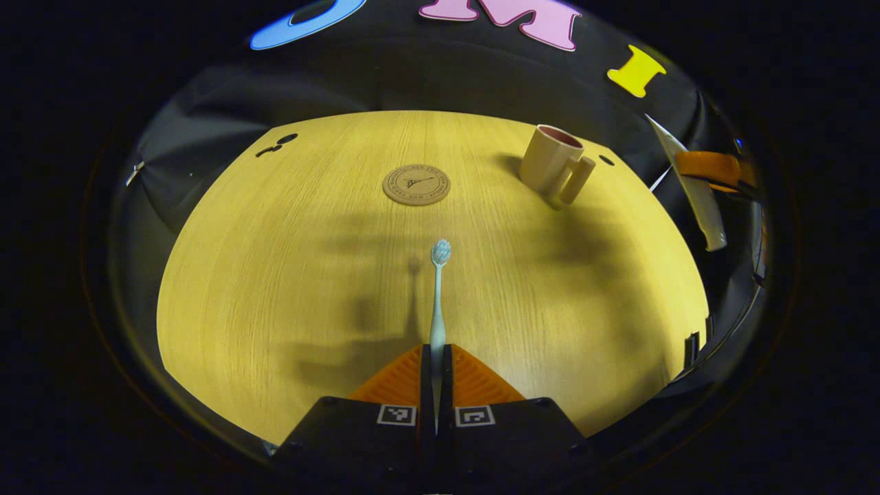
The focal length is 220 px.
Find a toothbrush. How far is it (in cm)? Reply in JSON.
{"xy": [441, 251], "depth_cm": 17.0}
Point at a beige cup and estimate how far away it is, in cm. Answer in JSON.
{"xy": [554, 163], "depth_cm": 24.2}
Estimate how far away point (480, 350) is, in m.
0.166
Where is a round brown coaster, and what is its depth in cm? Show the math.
Position in the image: (416, 183)
Endpoints: (383, 185), (449, 185)
Apparent size = 449 - 383 = 66 px
Real size ~ 8.8 cm
Depth = focal length * real size / apparent size = 220 * 8.8 / 66 = 29.3 cm
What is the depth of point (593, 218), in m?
0.280
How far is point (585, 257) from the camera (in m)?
0.233
